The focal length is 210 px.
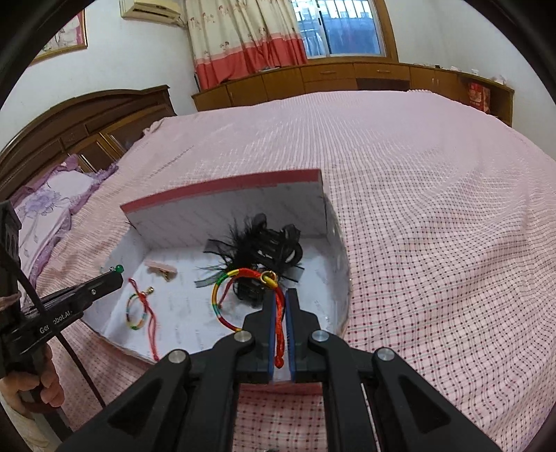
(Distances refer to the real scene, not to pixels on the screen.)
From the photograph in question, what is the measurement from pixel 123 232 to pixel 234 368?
40.6 centimetres

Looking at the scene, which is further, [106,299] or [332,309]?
[106,299]

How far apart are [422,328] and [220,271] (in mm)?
204

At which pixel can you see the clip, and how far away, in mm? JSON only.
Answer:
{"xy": [161, 268], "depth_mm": 237}

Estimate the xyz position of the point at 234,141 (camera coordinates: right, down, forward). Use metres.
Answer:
(-0.127, -0.290, 0.559)

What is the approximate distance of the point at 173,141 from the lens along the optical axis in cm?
78.8

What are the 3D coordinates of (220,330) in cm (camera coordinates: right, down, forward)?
(-5.1, 7.8, 17.1)

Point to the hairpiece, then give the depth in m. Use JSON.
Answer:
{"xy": [264, 247], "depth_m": 0.167}

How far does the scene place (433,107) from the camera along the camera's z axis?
54.5cm

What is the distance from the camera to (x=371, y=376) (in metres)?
0.060

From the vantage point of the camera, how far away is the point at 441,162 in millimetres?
269

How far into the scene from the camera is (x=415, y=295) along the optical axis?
14.6cm

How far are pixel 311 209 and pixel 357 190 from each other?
4.12 inches

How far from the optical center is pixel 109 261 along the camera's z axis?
0.718 feet

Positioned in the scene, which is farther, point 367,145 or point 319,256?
point 367,145

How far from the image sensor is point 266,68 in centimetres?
160.1

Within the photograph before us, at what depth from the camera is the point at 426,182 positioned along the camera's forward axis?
23.9 centimetres

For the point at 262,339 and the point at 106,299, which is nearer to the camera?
the point at 262,339

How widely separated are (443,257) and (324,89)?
208.7 centimetres
